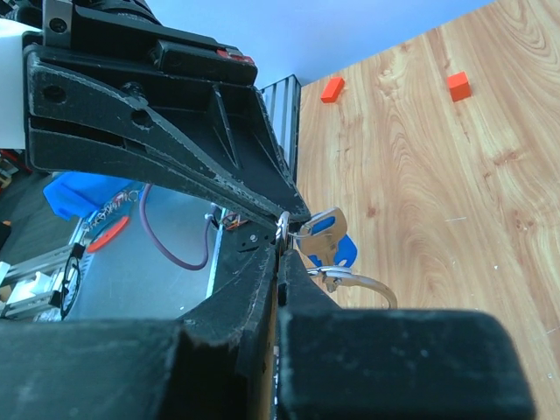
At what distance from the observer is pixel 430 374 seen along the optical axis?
0.030 meters

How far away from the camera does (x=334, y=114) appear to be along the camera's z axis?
63.9cm

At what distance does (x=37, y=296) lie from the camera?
773 millimetres

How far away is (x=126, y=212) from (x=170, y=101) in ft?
2.307

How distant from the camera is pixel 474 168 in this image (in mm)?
438

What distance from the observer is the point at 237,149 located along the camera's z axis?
7.09 inches

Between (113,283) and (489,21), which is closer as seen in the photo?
(489,21)

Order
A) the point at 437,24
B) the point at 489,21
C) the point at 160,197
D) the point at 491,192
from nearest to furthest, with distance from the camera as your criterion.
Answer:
the point at 491,192 → the point at 489,21 → the point at 437,24 → the point at 160,197

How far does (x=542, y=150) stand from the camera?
0.403 metres

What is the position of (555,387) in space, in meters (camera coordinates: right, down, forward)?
(0.221, 0.142, 0.290)

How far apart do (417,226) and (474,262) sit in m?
0.078

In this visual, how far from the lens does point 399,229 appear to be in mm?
446

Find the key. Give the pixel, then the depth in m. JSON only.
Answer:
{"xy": [323, 238], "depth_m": 0.170}

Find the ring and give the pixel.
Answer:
(365,284)

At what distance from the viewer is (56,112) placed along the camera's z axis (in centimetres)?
15.1

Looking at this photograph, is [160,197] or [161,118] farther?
[160,197]

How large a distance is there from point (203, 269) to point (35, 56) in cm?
47.2

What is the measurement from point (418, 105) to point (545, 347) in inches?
14.22

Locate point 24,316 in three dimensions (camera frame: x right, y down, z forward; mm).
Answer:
(-529, 220, 792)
